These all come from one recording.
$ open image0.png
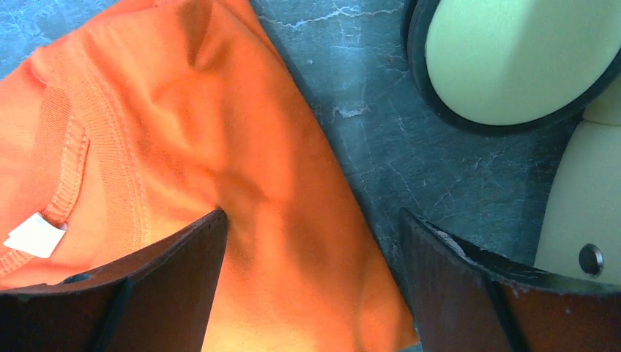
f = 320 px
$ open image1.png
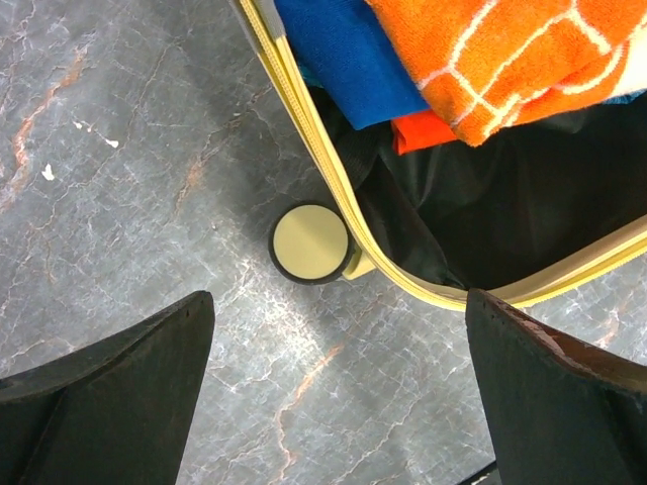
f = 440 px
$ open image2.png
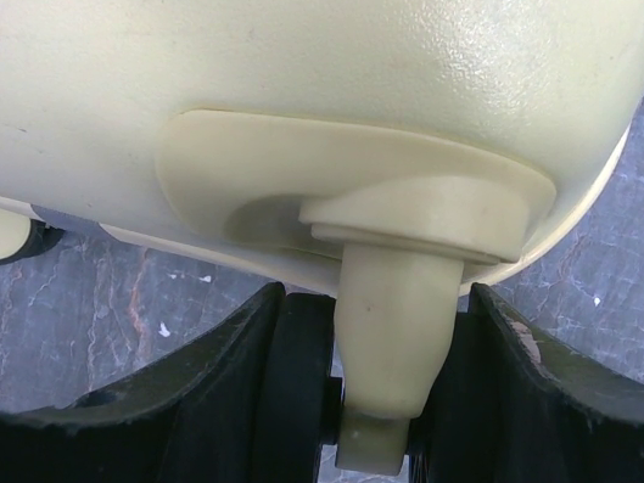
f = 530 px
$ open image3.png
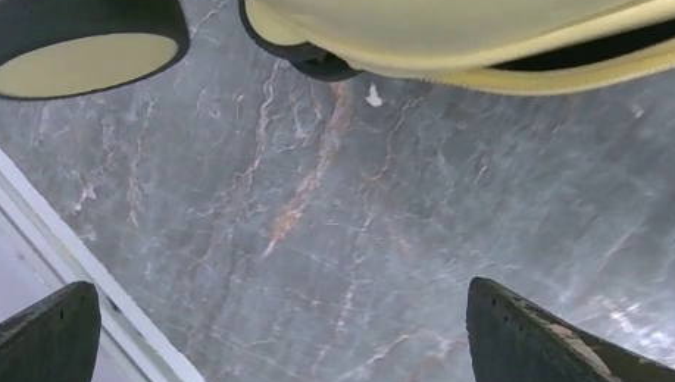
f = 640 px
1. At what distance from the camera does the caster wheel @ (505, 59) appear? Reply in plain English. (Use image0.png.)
I'd say 0.08 m.
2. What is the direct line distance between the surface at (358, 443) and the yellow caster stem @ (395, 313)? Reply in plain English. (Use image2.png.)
I get 0.03 m.
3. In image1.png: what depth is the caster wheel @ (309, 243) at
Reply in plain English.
It's roughly 0.27 m from the lens.
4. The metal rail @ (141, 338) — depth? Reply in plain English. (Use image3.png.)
Depth: 0.37 m.
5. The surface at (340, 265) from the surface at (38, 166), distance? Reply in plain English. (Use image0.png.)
Around 0.16 m.
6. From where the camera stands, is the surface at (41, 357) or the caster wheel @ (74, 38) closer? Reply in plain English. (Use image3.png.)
The nearer one is the surface at (41, 357).
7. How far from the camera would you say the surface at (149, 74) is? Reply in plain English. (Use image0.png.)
Close to 0.12 m.
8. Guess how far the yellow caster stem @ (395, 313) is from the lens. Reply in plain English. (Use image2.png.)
The yellow caster stem @ (395, 313) sits about 0.10 m away.
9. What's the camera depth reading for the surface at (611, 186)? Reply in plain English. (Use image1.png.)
Somewhere near 0.27 m.
